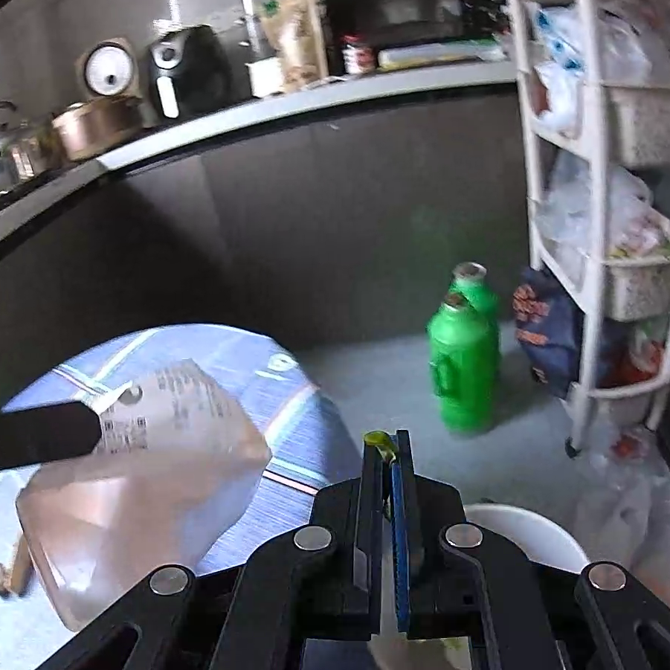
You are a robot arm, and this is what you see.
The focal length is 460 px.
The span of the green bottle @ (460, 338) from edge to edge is 13.3 centimetres.
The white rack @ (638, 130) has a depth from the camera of 53.9 centimetres.
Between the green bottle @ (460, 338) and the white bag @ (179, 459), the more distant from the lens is the green bottle.
